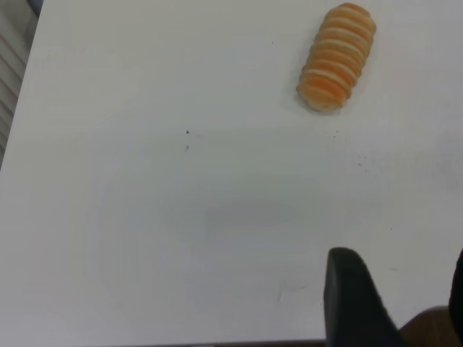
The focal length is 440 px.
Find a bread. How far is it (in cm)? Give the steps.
Position in the image: (340, 50)
Opposite edges: (312, 47), (362, 68)
Span in pixels = √((362 − 312)² + (68 − 47)²) = 54 px
Real span ≈ 6.2 cm
Depth = focal length × real span ÷ span in pixels = 440 × 6.2 ÷ 54 = 50.5 cm
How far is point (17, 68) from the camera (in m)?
0.728
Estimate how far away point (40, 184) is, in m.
0.492
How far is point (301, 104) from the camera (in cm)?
51.4
